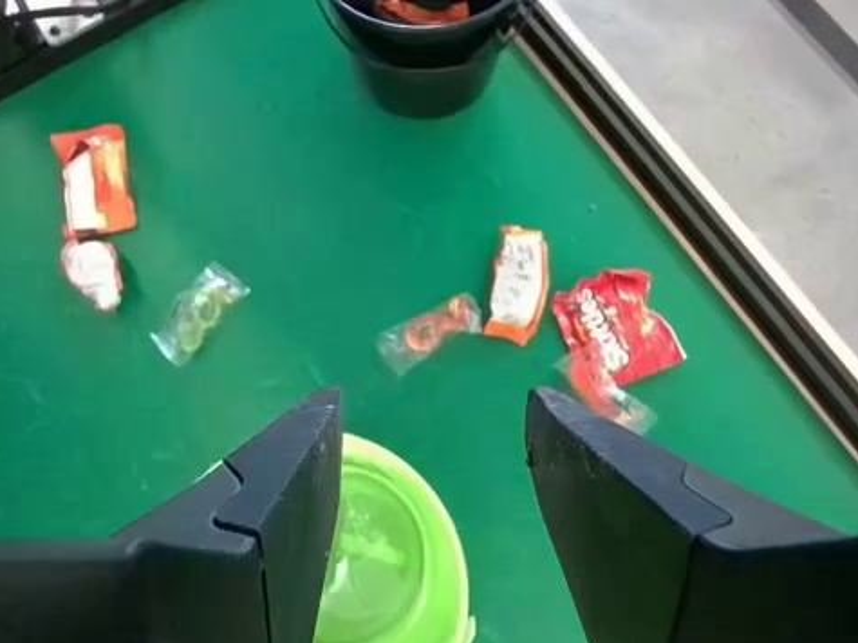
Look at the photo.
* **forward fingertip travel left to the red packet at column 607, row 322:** 27.6 cm
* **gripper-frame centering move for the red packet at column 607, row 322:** right: 13.3 cm, down: 8.4 cm
